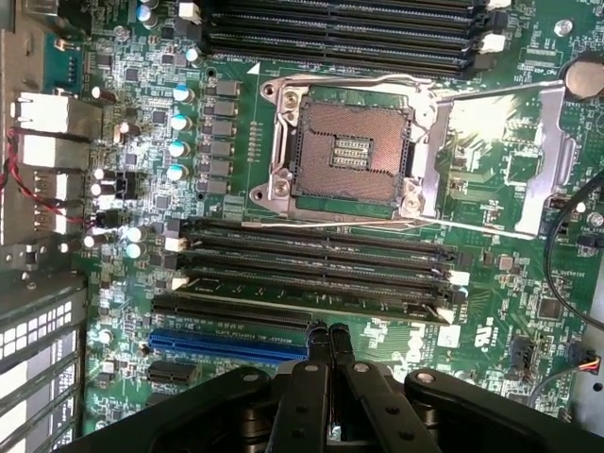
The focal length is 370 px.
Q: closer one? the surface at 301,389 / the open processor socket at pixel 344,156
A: the surface at 301,389
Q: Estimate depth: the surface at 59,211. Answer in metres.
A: about 0.194 metres
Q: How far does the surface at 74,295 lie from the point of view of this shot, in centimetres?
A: about 20.4 centimetres
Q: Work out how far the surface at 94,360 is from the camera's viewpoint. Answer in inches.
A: about 8.7 inches
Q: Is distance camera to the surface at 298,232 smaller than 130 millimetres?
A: no
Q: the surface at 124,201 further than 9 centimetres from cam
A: yes
